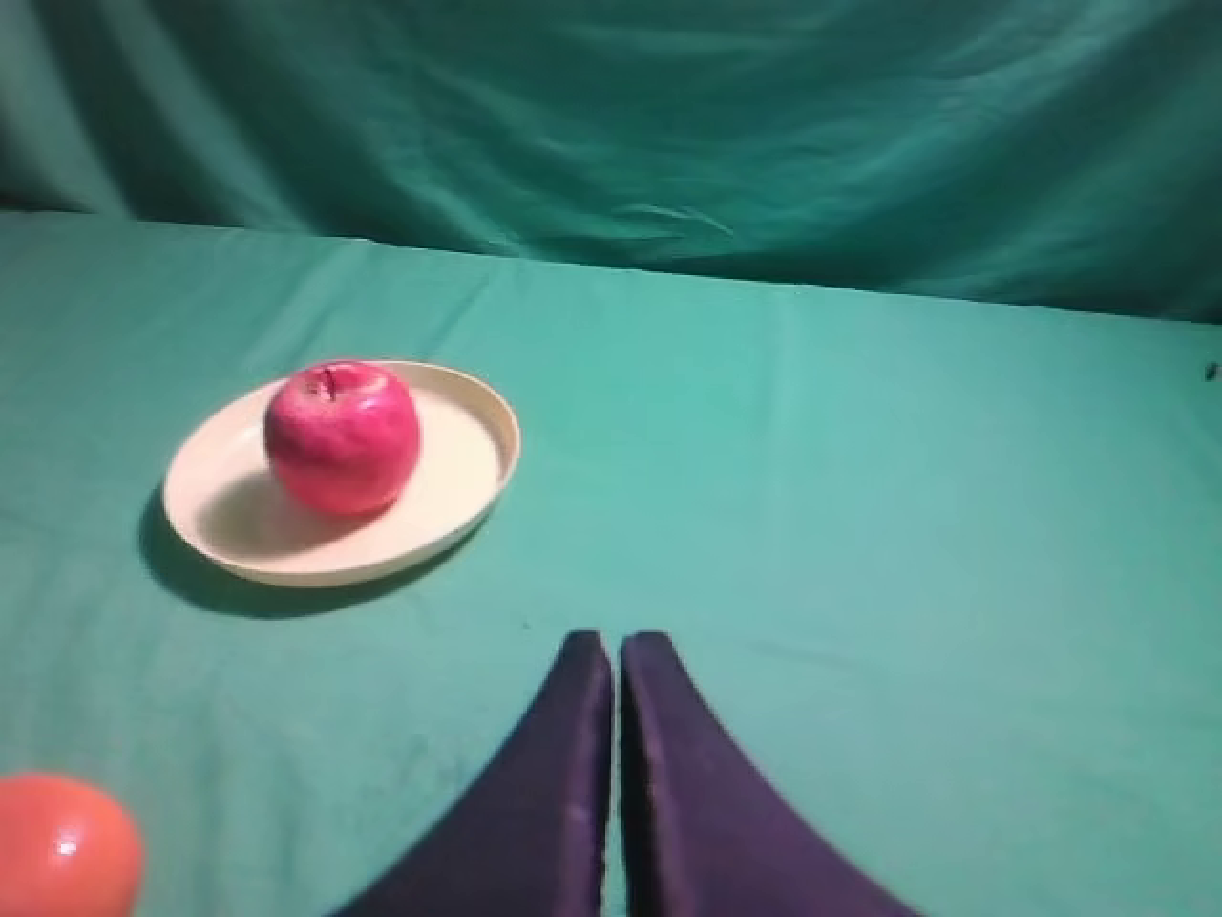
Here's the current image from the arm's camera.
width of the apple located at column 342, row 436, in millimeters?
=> ~77 mm.
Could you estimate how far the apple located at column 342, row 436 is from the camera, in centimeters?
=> ~45.8 cm.
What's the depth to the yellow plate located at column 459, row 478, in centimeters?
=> ~52.3 cm.
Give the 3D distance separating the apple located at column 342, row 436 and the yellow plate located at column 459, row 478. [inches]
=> ~3.3 in.
